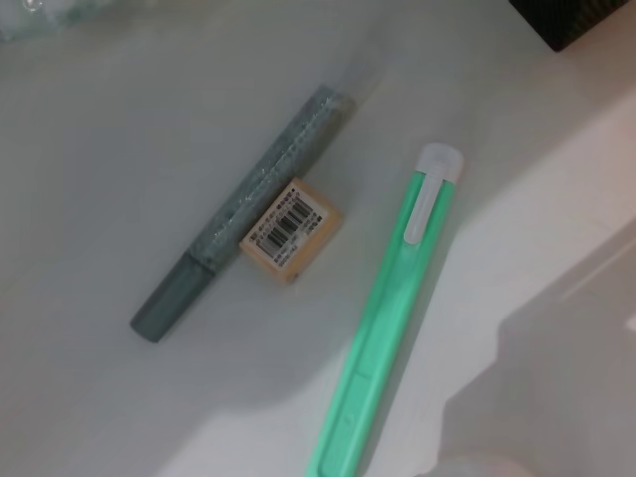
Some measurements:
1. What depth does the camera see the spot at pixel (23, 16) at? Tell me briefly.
25.7 cm from the camera.
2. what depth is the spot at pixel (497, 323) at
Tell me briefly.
Estimated at 20.6 cm.
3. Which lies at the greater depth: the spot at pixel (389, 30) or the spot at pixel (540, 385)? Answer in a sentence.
The spot at pixel (389, 30), it's more distant.
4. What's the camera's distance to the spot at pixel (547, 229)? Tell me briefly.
About 21.0 cm.
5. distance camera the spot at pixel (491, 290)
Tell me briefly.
20.8 cm from the camera.
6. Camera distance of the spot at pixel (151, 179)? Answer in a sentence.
Its depth is about 23.4 cm.
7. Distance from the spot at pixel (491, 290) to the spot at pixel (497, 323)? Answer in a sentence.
It comes to 1.1 cm.
